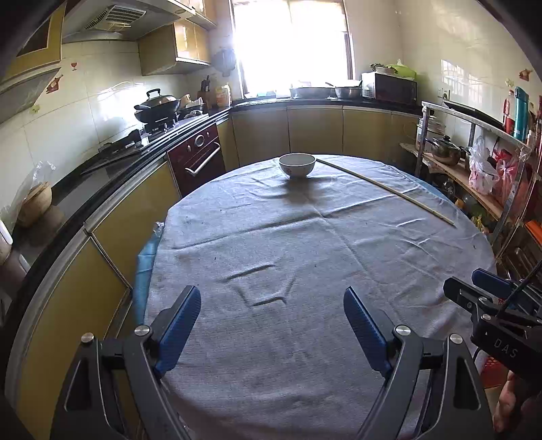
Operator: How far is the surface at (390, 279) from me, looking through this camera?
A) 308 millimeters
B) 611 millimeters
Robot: A) 308 millimeters
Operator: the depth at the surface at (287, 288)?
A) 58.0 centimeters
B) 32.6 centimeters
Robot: B) 32.6 centimeters
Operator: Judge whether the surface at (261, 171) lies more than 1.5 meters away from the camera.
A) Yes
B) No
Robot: B) No
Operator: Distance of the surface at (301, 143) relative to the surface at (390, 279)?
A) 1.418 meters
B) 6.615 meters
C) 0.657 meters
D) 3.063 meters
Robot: A) 1.418 meters
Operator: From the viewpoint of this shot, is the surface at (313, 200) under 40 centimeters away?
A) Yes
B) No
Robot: B) No
